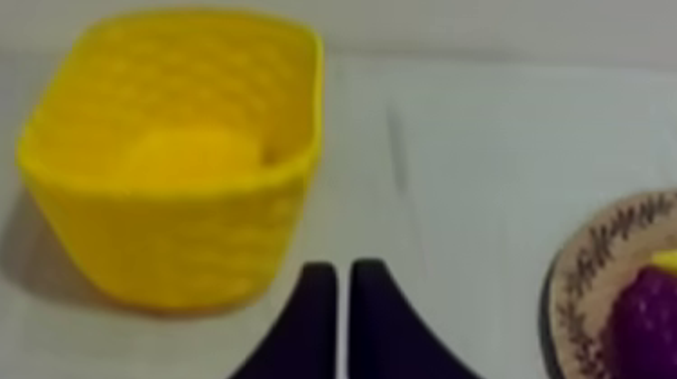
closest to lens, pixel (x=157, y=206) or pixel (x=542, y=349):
pixel (x=157, y=206)
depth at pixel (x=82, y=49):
50.0 cm
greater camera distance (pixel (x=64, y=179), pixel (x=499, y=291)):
pixel (x=499, y=291)
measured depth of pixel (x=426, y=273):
50.1 cm
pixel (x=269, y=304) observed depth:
46.9 cm
